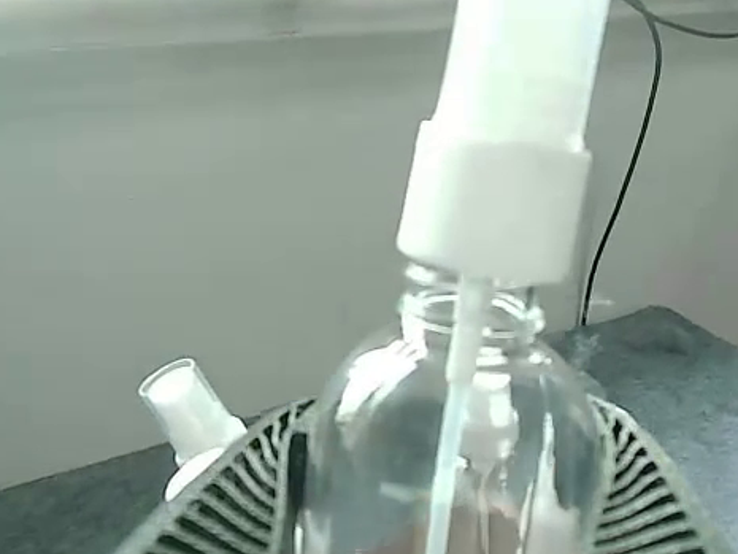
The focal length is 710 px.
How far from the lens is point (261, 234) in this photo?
46.3cm

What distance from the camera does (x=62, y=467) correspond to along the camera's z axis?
17.91 inches

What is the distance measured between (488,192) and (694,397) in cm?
43.0

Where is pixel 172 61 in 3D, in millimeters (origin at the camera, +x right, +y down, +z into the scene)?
(-110, -122, 414)

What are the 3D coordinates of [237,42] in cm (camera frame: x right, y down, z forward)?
(-7.5, -13.6, 42.1)

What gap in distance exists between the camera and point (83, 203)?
1.382ft

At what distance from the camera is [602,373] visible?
0.499 metres

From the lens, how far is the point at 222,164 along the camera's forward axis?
1.448 feet

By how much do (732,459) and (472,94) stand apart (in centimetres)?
38.4

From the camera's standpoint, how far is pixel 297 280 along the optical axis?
0.480 metres

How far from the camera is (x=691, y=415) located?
43.8cm

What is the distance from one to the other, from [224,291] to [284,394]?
87 mm

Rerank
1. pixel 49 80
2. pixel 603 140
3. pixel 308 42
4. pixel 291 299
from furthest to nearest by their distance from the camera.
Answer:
pixel 603 140
pixel 291 299
pixel 308 42
pixel 49 80

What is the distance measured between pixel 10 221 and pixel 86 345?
83mm

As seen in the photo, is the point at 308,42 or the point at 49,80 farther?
the point at 308,42

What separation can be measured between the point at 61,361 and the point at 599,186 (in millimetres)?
394

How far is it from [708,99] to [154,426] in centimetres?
48.5

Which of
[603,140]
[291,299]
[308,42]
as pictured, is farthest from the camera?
[603,140]

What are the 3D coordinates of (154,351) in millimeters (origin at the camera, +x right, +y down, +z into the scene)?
(-132, 46, 459)

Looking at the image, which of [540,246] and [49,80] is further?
[49,80]

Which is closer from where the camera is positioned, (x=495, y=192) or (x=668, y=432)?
(x=495, y=192)

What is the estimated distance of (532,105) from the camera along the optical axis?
0.083 meters

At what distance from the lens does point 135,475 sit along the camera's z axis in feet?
1.448
